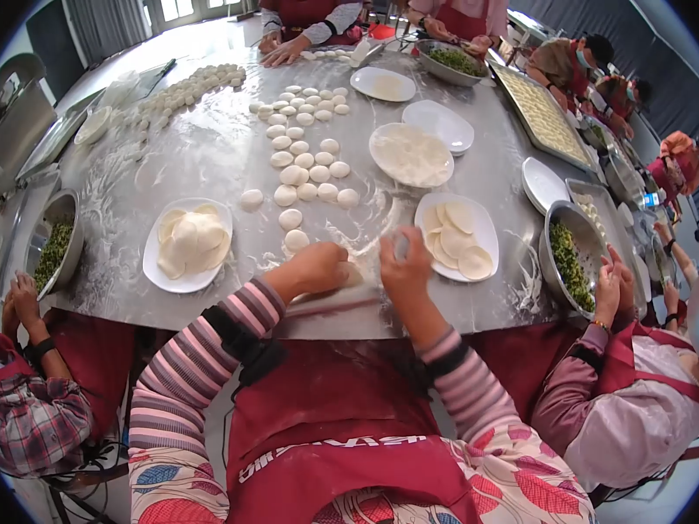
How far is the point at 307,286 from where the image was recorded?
12.88 inches

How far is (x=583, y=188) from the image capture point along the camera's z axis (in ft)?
2.065

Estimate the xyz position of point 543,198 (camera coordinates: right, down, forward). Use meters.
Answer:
(0.501, -0.165, 0.547)

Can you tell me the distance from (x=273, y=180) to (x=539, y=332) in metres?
0.708

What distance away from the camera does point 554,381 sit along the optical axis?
31.0 centimetres

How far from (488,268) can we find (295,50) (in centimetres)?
88.6

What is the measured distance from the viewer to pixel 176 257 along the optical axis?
397 mm

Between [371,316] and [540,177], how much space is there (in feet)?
2.006

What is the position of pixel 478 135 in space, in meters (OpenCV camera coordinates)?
(0.373, -0.367, 0.648)

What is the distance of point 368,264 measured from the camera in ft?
1.464

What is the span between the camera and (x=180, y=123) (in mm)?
545

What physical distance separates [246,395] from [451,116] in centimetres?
77.9

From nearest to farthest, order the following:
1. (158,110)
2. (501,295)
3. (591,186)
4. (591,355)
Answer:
(591,355)
(501,295)
(158,110)
(591,186)

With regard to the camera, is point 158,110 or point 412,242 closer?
point 412,242

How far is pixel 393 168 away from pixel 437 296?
246 mm

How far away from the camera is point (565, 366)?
0.306 m

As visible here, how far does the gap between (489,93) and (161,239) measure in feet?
3.737

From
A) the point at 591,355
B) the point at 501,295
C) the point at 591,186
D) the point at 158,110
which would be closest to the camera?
the point at 591,355

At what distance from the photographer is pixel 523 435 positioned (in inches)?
8.90

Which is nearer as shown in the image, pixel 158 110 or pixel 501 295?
pixel 501 295

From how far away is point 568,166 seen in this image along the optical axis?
70.2cm

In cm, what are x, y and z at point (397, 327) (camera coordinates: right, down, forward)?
(7.9, 10.7, 43.0)
